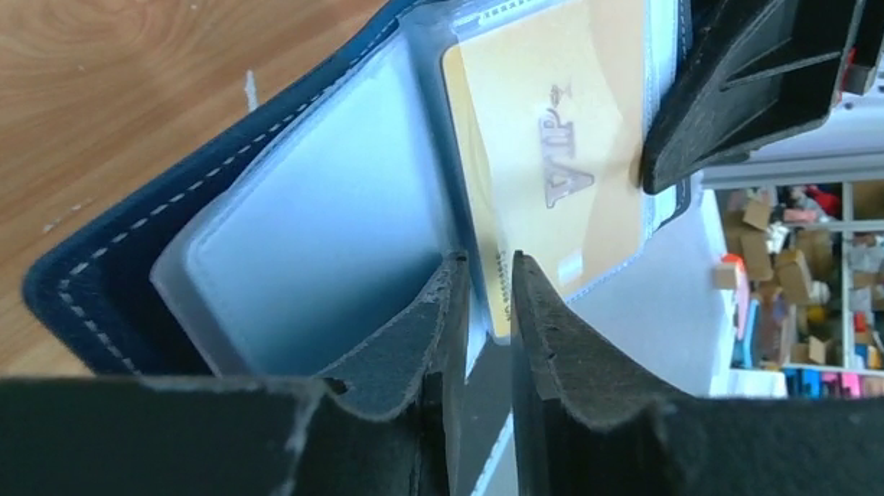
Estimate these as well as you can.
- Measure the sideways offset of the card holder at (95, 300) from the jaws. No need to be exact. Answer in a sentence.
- Centering the tool tip on the card holder at (95, 300) calls for a sideways translation of 2 inches left.
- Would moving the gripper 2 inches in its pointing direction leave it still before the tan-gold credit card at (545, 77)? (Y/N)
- N
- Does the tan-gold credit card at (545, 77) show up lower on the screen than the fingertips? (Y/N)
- N.
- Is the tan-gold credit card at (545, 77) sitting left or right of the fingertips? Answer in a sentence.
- With respect to the fingers, the tan-gold credit card at (545, 77) is located on the right.
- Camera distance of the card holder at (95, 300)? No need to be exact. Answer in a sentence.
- The card holder at (95, 300) has a depth from the camera of 4 inches.
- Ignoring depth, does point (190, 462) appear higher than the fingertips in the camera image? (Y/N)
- N.
